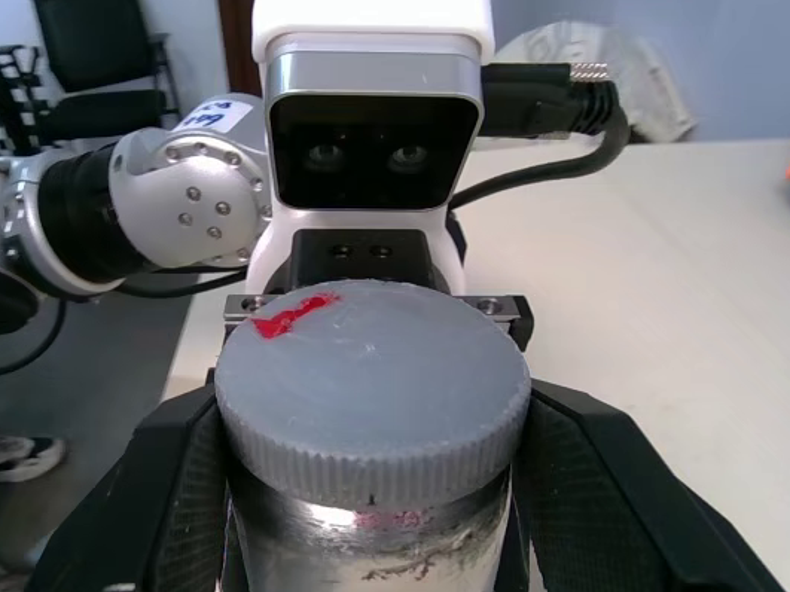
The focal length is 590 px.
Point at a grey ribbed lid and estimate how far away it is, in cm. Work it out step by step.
Pixel: (384, 397)
Edges: (217, 394), (528, 394)
Size in the image = 528 − 217 = 311 px
Physical size ≈ 4.4 cm
Depth = focal length × physical size ÷ size in the image = 590 × 4.4 ÷ 311 = 8.3 cm
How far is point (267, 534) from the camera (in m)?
0.087
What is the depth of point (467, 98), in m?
0.108
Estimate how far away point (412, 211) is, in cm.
14.9
